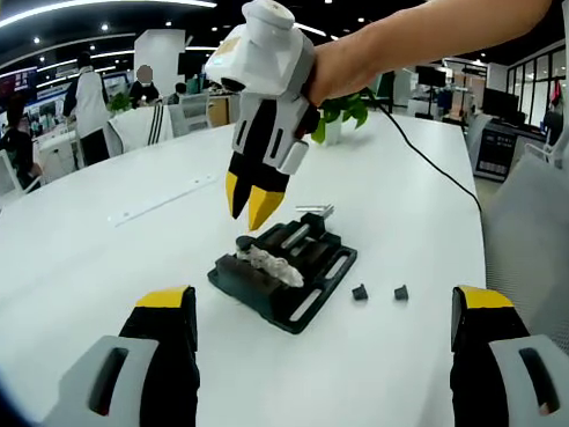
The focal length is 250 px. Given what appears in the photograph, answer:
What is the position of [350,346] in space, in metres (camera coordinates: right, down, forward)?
(0.059, 0.131, 0.206)

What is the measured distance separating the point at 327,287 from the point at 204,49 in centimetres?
692.5

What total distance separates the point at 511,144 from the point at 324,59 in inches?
122.16

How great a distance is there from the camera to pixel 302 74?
0.595 ft

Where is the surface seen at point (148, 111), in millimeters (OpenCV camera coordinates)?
(-677, -460, 981)

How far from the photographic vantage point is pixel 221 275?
0.263 metres

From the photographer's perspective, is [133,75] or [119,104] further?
[133,75]

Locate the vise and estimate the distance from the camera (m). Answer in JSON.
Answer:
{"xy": [251, 285], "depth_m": 0.232}

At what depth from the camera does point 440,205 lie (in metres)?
0.426

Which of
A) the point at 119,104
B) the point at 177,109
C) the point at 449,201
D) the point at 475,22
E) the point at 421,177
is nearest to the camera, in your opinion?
the point at 475,22

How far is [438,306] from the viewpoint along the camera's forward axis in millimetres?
226

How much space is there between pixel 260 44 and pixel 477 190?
2.766m

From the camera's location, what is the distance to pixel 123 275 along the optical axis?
29.1 cm

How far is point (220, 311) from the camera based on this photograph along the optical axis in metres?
0.252

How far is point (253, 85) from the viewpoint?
174mm

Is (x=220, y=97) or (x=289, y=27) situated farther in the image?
(x=220, y=97)

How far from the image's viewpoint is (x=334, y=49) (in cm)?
18.0

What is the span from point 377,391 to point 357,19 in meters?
6.427
